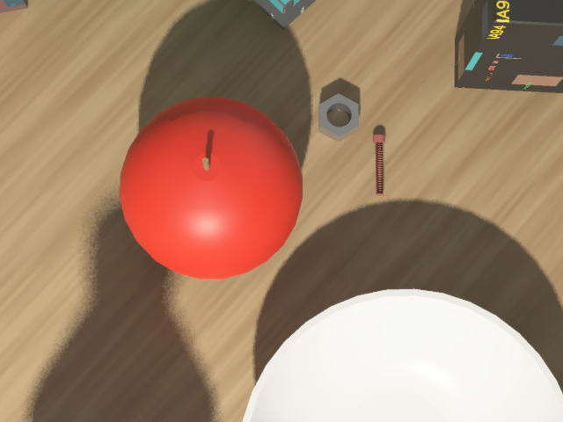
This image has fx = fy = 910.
Prompt: From where this photo was taken, how far away is the box at pixel (545, 43), in cm? No need to be exact. Return JSON.
Response: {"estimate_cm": 40}

Prompt: How far back from the lens is the bolt at pixel (379, 163), in cm? No need to be exact. Return JSON.
Response: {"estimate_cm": 45}

Prompt: Tell me if point (35, 55) is farther away than point (521, 367). Return JSON.
Response: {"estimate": true}

Prompt: In this picture, how far from the camera is the nut at pixel (342, 105), in cm? No need to be exact. Return JSON.
Response: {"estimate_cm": 45}

Prompt: depth from camera for point (212, 255)
Measure in cm. No need to be exact. Return JSON.
Response: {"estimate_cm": 38}

Prompt: If I'm looking through this camera, how far away is point (58, 313), in cm? No need to be exact. Return JSON.
Response: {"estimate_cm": 43}

